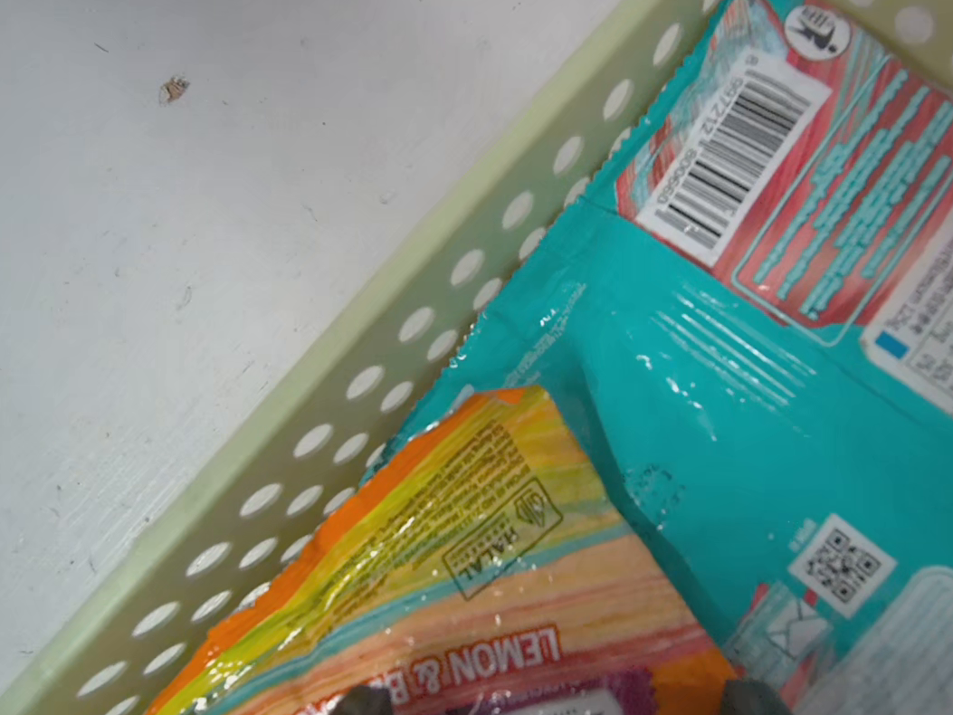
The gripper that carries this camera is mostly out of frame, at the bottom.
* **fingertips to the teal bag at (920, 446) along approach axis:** 3 cm
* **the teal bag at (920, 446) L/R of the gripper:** Right
